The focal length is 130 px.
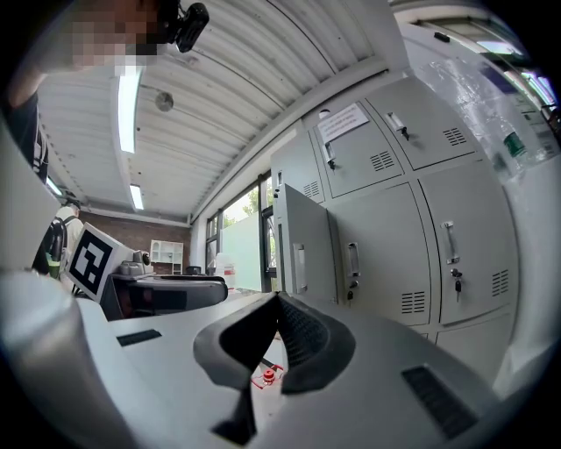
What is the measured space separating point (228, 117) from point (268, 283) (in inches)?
83.40

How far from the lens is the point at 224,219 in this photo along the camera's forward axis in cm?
286.3

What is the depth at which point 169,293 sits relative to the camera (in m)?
0.100

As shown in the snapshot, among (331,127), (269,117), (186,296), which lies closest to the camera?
(186,296)

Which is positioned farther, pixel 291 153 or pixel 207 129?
pixel 207 129

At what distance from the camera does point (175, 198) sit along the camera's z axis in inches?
108.25

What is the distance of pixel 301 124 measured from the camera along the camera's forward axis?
1210mm

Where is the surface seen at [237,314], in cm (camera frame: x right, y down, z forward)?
(-2.4, 5.1, 6.5)

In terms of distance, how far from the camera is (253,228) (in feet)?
6.635

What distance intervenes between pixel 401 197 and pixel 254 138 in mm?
1851

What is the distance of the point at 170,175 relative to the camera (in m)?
2.009

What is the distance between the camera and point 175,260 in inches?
128.69

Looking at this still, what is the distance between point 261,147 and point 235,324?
75.18 inches

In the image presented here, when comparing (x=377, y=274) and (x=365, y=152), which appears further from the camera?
(x=365, y=152)

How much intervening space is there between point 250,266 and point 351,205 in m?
1.862

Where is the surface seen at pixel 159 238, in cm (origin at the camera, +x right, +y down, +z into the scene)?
(-356.4, 40.2, 306.9)

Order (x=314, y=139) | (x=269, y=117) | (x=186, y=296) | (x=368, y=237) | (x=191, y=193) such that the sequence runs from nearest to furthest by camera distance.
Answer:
1. (x=186, y=296)
2. (x=368, y=237)
3. (x=314, y=139)
4. (x=269, y=117)
5. (x=191, y=193)

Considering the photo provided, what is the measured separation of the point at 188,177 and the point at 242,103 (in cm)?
175.7

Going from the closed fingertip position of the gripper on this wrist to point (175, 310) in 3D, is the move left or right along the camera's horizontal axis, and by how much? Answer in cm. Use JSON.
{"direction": "left", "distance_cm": 10.1}

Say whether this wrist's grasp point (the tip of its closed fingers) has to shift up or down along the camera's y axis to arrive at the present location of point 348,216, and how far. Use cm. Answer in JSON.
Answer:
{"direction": "up", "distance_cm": 8.4}

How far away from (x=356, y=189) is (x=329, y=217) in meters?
0.135

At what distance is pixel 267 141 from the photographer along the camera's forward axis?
1521 millimetres

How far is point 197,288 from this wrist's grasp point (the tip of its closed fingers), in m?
0.080

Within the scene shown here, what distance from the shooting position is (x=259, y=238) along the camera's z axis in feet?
6.266

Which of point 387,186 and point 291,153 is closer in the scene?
point 387,186

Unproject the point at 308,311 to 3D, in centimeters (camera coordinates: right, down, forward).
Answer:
(1.7, 5.2, 7.1)

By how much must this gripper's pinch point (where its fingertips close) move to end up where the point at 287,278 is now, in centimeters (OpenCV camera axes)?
(2.1, 5.4, 14.8)
